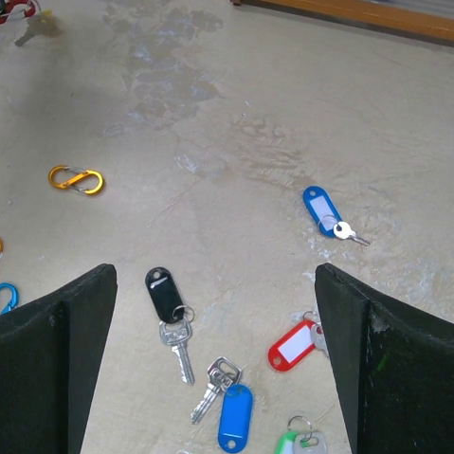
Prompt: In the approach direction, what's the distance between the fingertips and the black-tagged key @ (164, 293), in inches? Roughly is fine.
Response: 3

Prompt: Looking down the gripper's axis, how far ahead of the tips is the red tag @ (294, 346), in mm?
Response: 31

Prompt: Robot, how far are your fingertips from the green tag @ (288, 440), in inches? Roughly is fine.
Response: 8

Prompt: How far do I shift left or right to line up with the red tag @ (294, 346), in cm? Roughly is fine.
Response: right by 6

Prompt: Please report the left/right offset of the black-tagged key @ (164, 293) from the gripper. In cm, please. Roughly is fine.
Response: left by 4

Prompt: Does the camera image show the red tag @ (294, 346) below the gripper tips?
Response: Yes.

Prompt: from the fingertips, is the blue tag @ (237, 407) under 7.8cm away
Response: No.

